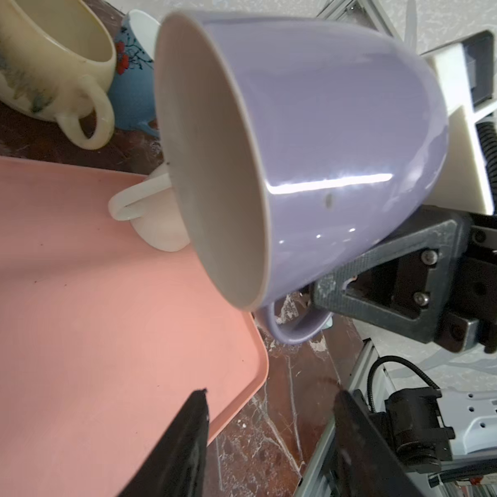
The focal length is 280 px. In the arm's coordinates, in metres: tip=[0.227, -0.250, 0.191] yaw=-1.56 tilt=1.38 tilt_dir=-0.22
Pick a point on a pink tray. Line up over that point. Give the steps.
Pink tray: at (54, 334)
Going straight down, the gripper lands at: (49, 478)
Gap right in the image ~ -0.037 m
Gap up in the image ~ 0.075 m
Image right, in the arm's axes = (cos(yaw), sin(yaw)) = (cos(-1.56), sin(-1.56)) = (0.011, -1.000)
Image up, in the arm's axes = (-sin(yaw), cos(yaw)) = (1.000, 0.011)
Move = gap right * image right + gap up * image up = -0.037 * (0.011, -1.000) + 0.075 * (1.000, 0.011) = (0.075, 0.038) m
Target = tip + move = (0.227, -0.250) + (0.075, 0.038) = (0.302, -0.212) m
Distance to move = sqrt(0.075**2 + 0.038**2) = 0.084 m
Lined up before the move (within 0.02 m)? 0.084 >= 0.02, so no
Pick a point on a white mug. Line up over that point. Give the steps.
White mug: at (145, 204)
Going straight down, the gripper lands at: (49, 478)
Gap right in the image ~ -0.031 m, ignoring height (the point only appears right of the landing spot because of the viewpoint)
Gap up in the image ~ 0.201 m
Image right, in the arm's axes = (cos(yaw), sin(yaw)) = (cos(-1.56), sin(-1.56)) = (0.011, -1.000)
Image up, in the arm's axes = (-sin(yaw), cos(yaw)) = (1.000, 0.011)
Move = gap right * image right + gap up * image up = -0.031 * (0.011, -1.000) + 0.201 * (1.000, 0.011) = (0.201, 0.033) m
Target = tip + move = (0.227, -0.250) + (0.201, 0.033) = (0.428, -0.217) m
Distance to move = sqrt(0.201**2 + 0.033**2) = 0.204 m
Lined up before the move (within 0.02 m)? 0.204 >= 0.02, so no
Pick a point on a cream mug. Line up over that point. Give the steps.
Cream mug: at (37, 47)
Going straight down, the gripper lands at: (49, 478)
Gap right in the image ~ -0.155 m
Gap up in the image ~ 0.215 m
Image right, in the arm's axes = (cos(yaw), sin(yaw)) = (cos(-1.56), sin(-1.56)) = (0.011, -1.000)
Image up, in the arm's axes = (-sin(yaw), cos(yaw)) = (1.000, 0.011)
Move = gap right * image right + gap up * image up = -0.155 * (0.011, -1.000) + 0.215 * (1.000, 0.011) = (0.213, 0.157) m
Target = tip + move = (0.227, -0.250) + (0.213, 0.157) = (0.440, -0.093) m
Distance to move = sqrt(0.213**2 + 0.157**2) = 0.265 m
Lined up before the move (within 0.02 m)? 0.265 >= 0.02, so no
